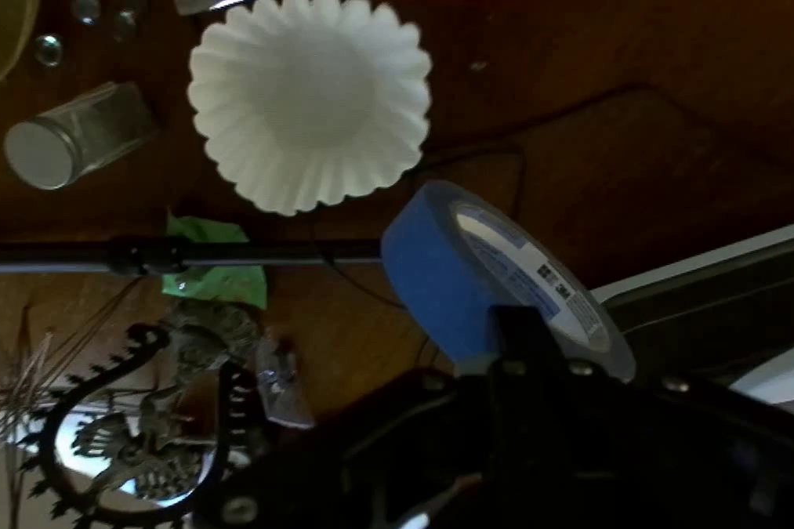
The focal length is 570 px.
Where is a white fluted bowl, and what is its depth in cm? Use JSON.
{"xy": [316, 87], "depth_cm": 41.6}
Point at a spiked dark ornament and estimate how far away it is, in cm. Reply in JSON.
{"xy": [128, 462], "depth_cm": 39.3}
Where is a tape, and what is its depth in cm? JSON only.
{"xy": [429, 269], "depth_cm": 18.1}
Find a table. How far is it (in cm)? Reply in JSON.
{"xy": [684, 47], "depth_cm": 38.7}
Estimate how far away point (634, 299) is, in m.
0.43
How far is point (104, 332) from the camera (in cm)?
55.3
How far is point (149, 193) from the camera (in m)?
0.48
